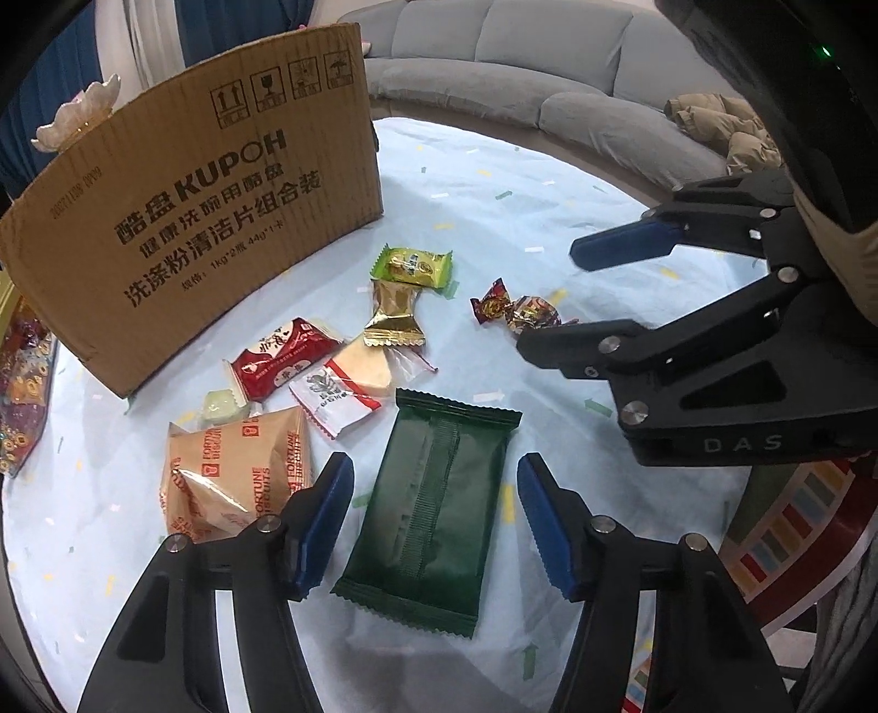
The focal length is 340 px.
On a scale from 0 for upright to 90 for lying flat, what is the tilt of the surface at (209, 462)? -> 60 degrees
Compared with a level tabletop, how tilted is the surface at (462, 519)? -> 3 degrees
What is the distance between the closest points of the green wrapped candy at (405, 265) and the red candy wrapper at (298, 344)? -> 4 centimeters
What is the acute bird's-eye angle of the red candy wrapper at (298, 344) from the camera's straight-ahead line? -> 58 degrees
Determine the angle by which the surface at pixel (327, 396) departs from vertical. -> 85 degrees
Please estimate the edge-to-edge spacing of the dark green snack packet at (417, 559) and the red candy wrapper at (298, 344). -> 4 centimeters
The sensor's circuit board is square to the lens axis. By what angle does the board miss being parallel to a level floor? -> 35 degrees
